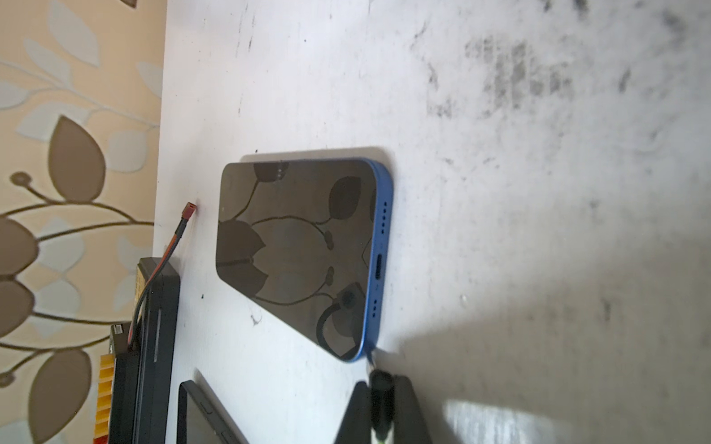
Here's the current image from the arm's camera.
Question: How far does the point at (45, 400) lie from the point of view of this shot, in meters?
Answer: roughly 0.424 meters

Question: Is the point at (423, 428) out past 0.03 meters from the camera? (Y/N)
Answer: Y

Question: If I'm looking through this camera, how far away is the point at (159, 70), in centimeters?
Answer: roughly 52.4 centimeters

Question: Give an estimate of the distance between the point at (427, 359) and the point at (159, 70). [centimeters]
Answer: roughly 61.7 centimeters

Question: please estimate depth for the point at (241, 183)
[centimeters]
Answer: roughly 18.2 centimeters

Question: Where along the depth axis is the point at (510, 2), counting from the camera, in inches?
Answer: roughly 3.1 inches

